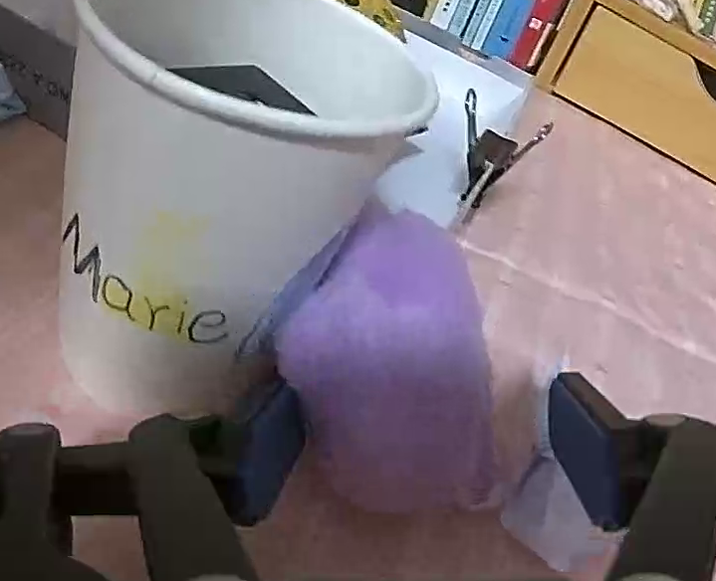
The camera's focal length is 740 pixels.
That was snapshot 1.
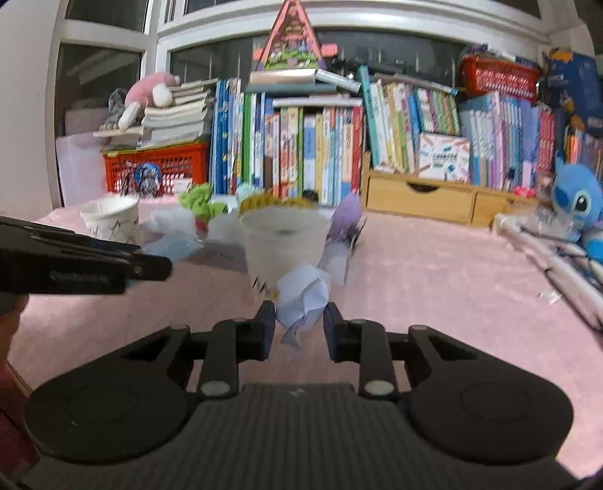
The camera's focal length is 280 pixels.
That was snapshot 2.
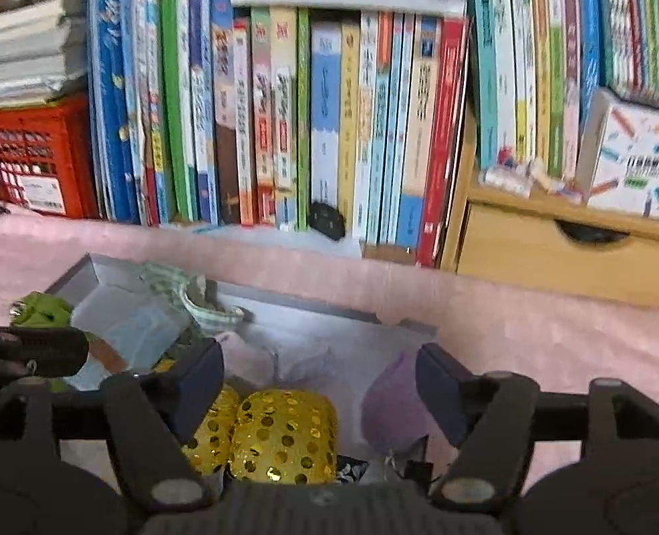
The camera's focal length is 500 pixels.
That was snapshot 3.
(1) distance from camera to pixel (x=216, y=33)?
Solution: Approx. 40.6 centimetres.
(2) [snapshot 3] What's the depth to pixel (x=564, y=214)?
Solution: Approx. 40.0 centimetres.
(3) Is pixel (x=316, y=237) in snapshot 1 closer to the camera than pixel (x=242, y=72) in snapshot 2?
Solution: Yes.
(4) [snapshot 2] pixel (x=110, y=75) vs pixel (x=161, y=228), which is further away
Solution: Pixel (x=110, y=75).
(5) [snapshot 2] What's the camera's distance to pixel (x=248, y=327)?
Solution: Approx. 9.5 centimetres.
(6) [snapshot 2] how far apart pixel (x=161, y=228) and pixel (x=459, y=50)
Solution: Approx. 92.3 centimetres.
